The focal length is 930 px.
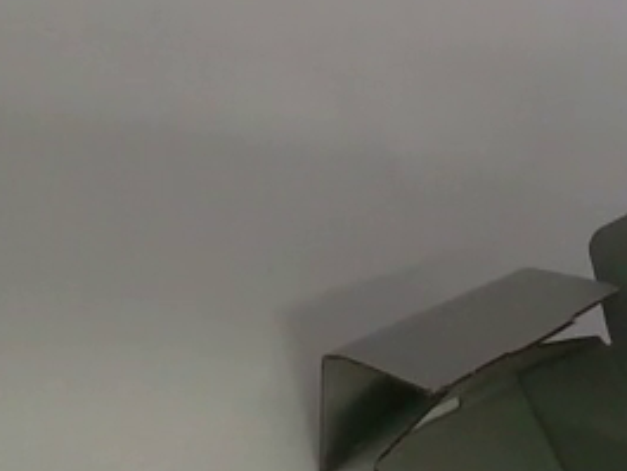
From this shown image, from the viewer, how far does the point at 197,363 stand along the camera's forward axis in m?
0.305

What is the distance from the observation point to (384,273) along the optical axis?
0.361 meters

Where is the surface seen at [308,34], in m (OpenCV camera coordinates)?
(-0.002, -0.086, 0.391)

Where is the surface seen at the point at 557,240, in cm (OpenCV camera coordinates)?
(10.6, 0.1, 42.0)

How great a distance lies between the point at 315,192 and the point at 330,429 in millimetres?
92

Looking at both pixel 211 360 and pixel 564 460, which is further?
pixel 564 460

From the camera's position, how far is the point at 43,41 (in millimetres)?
320

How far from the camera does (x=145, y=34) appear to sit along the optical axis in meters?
0.346

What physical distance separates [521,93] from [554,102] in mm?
21

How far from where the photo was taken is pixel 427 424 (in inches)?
13.38

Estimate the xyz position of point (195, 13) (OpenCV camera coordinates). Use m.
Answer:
(-0.047, -0.089, 0.362)

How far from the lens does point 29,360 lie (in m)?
0.275

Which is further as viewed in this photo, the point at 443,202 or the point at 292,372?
the point at 443,202

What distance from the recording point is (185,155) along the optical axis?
33.3cm

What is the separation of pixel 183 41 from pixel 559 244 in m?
0.188

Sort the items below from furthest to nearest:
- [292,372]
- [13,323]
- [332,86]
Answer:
[332,86] → [292,372] → [13,323]

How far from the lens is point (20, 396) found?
10.60 inches

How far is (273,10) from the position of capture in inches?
15.18

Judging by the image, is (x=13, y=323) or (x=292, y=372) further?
(x=292, y=372)

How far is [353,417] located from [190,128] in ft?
0.388

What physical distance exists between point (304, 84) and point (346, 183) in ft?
0.149

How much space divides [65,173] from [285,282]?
87mm

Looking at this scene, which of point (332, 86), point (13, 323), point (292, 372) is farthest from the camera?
point (332, 86)
